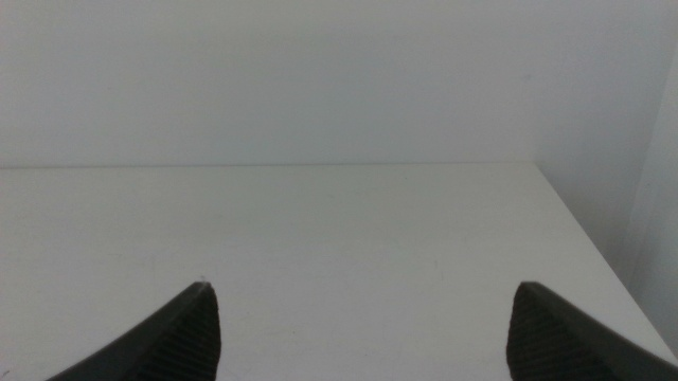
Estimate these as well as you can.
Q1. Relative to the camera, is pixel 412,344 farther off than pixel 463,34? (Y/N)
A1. N.

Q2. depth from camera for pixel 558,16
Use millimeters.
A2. 553 millimeters.

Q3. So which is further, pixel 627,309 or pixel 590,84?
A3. Pixel 590,84.

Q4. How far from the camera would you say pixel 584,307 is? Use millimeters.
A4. 388 millimeters.

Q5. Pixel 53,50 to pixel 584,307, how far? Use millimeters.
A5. 640 millimeters.

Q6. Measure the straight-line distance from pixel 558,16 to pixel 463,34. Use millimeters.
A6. 108 millimeters.

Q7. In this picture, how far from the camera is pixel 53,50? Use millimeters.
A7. 589 millimeters.

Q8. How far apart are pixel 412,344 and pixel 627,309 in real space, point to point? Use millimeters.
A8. 179 millimeters.

